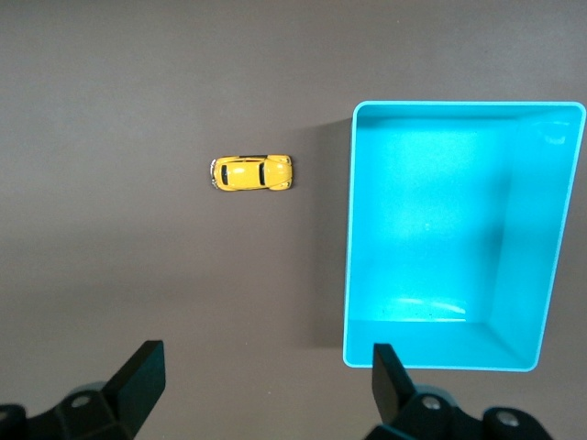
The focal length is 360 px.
To remove the turquoise bin at (461, 185) from the shot by discarding one half, right or left, which half goes? Right
Should the camera pan right to bring the turquoise bin at (461, 185) to the centre of the shot? Yes
